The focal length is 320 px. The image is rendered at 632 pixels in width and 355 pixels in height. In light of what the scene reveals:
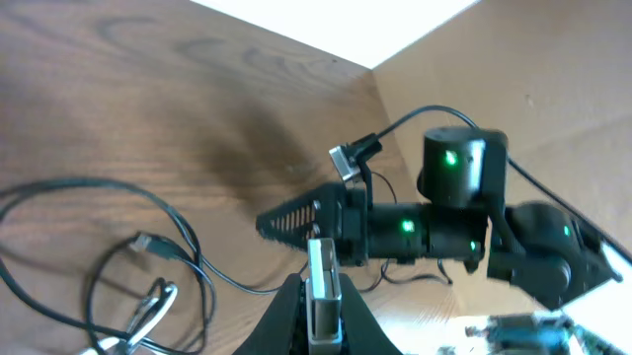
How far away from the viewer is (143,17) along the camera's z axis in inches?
17.48

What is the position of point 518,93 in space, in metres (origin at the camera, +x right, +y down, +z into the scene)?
(0.505, -0.214, 0.801)

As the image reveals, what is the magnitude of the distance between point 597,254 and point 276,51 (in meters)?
0.609

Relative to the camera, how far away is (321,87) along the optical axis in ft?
2.501

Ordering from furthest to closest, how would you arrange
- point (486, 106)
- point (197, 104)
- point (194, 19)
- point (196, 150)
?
point (486, 106) → point (194, 19) → point (197, 104) → point (196, 150)

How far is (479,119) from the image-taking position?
33.74 inches

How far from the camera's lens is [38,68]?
12.84 inches

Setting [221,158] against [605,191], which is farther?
[605,191]

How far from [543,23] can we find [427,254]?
30.85 inches

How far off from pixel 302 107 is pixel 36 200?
0.476m

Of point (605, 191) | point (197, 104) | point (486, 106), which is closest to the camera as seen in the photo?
point (197, 104)

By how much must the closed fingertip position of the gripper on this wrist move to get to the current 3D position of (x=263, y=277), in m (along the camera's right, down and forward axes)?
(-0.078, 0.108, 0.362)

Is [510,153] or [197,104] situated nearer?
[197,104]

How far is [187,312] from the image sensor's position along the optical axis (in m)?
0.361

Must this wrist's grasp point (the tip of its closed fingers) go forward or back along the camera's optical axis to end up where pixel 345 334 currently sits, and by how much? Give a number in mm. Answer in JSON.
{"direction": "back", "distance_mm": 32}

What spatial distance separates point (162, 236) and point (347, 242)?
0.225 metres

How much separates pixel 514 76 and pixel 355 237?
0.770 m

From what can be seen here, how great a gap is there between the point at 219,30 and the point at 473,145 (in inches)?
19.12

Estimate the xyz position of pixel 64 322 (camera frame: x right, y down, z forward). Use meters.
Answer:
(-0.223, 0.127, 0.279)

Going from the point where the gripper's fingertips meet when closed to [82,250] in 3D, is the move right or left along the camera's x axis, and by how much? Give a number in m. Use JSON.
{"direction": "left", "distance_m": 0.226}

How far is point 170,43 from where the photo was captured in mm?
464

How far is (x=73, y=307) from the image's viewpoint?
287 mm

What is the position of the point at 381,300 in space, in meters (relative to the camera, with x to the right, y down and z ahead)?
(0.132, 0.255, 0.667)

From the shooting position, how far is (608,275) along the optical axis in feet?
0.755

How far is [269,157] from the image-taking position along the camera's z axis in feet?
1.799

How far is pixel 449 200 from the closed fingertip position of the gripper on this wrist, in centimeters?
20.2
